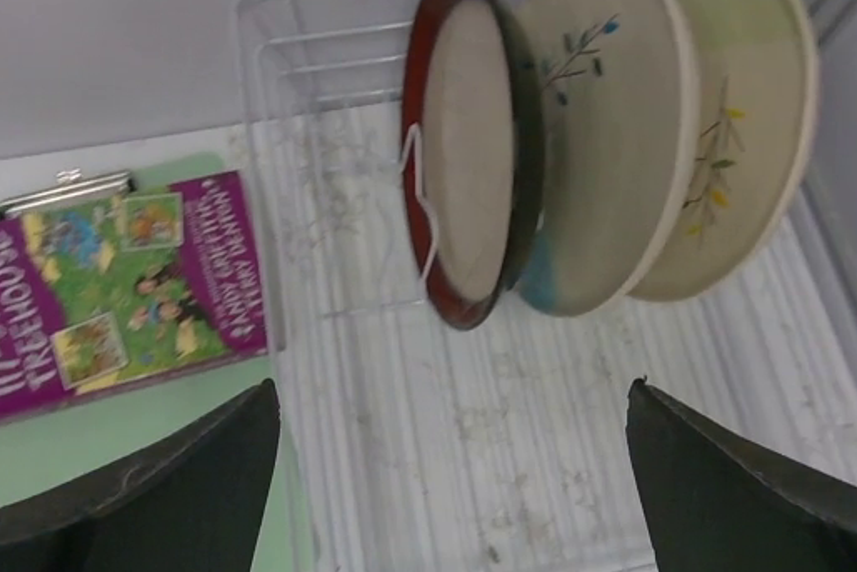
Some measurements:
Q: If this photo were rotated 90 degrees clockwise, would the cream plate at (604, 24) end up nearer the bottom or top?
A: bottom
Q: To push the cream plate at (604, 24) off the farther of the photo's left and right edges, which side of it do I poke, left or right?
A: right
